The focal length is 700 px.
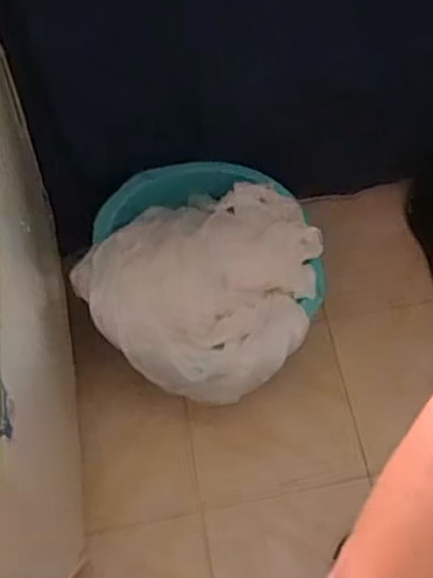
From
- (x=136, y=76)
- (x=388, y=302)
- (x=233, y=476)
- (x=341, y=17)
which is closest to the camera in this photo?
(x=341, y=17)

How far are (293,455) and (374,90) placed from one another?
679 mm

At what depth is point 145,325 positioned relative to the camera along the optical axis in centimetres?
113.9

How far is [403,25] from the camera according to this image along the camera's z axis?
103.6 centimetres

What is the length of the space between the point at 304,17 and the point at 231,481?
81.2cm

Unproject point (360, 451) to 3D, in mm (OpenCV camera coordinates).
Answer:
(271, 296, 1321)

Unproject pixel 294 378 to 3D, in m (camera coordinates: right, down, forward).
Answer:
(0.155, 0.170, 1.376)

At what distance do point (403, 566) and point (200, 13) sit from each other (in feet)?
2.904

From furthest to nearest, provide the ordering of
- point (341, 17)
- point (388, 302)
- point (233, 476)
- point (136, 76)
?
point (388, 302) > point (233, 476) > point (136, 76) > point (341, 17)

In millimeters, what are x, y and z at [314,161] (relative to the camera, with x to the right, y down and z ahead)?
(201, -262, 1391)

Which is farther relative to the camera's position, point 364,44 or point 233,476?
point 233,476

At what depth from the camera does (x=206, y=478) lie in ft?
4.239

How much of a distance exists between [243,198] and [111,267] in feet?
0.953

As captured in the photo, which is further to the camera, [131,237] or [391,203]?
[391,203]

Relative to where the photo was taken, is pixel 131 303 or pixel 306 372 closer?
pixel 131 303

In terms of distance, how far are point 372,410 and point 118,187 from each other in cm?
65.1

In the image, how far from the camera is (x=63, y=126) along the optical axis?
1.202 meters

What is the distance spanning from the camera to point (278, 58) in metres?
1.134

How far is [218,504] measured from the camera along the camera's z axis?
128.5 centimetres

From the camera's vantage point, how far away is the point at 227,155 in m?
1.343

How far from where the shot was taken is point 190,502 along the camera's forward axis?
4.196 ft

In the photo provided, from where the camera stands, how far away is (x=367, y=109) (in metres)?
1.275

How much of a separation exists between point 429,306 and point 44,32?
909 millimetres
